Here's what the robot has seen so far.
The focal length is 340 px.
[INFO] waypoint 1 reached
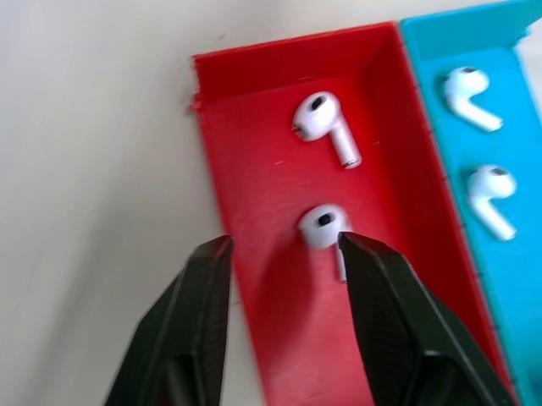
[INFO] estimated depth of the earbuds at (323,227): 0.135 metres
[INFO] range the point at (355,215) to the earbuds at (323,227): 0.023 metres
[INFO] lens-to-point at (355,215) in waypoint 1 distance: 0.150 metres
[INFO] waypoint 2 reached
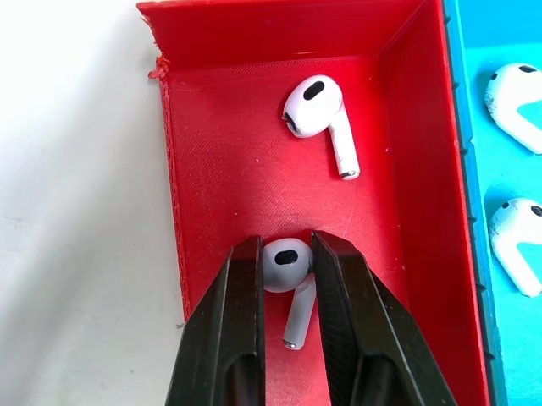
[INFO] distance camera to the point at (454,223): 0.093 metres
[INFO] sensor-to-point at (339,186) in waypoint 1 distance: 0.152 metres
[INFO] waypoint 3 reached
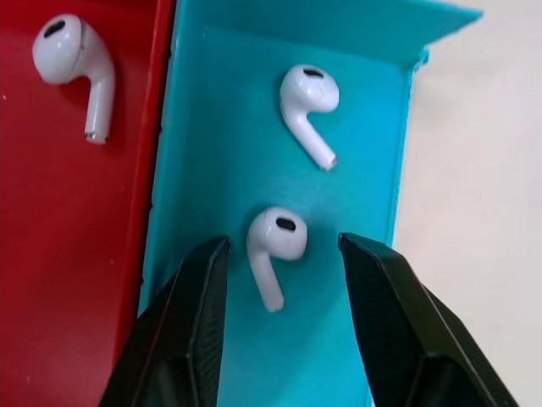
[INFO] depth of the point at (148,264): 0.082 metres
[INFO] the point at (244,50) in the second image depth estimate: 0.105 metres
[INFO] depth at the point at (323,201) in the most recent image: 0.121 metres
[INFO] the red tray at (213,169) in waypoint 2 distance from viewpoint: 0.115 metres
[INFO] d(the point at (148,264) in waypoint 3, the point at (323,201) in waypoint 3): 0.066 metres
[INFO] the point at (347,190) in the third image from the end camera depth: 0.152 metres
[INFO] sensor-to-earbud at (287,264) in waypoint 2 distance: 0.099 metres
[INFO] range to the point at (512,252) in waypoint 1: 0.156 metres
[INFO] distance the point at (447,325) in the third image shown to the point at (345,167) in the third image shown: 0.071 metres
